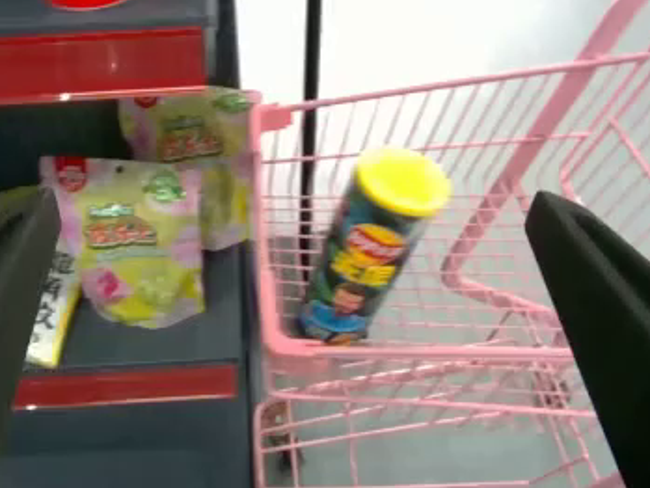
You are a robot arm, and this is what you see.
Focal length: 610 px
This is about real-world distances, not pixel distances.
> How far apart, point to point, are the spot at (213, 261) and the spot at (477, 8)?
1.94 m
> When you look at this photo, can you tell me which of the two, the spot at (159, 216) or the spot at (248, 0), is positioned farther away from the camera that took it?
the spot at (248, 0)
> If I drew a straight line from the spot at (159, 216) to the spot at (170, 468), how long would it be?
0.55 m
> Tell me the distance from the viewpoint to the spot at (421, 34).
2.21 m
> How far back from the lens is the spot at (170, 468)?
0.98 m
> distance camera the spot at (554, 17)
2.33 m
